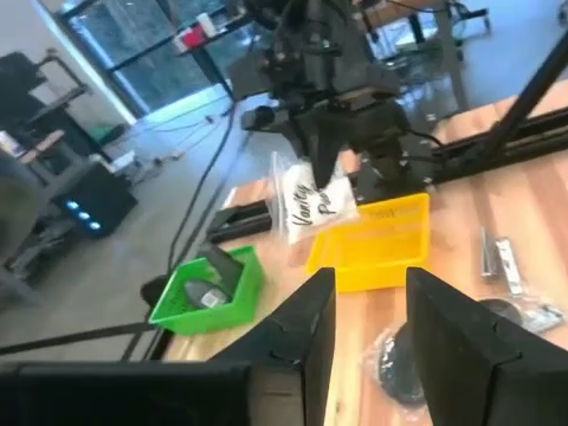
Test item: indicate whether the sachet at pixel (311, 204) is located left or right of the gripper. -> left
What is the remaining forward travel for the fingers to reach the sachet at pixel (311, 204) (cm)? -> 25.8
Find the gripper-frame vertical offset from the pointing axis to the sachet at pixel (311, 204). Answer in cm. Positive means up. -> -6.0
